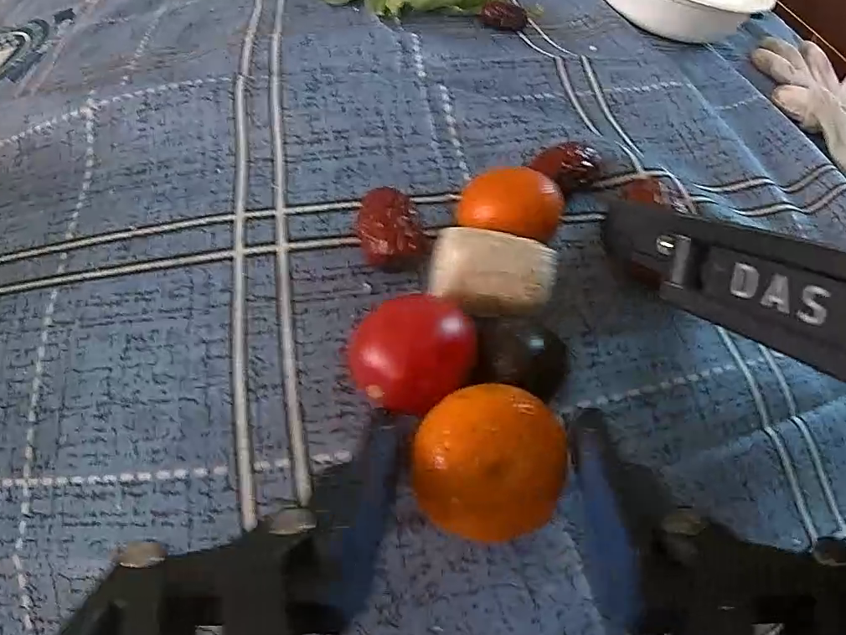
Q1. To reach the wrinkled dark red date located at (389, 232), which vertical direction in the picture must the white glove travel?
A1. down

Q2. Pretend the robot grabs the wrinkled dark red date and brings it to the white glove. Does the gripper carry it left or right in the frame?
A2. right

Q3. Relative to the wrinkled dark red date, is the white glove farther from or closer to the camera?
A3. farther

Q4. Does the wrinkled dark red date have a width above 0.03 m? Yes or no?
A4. No.

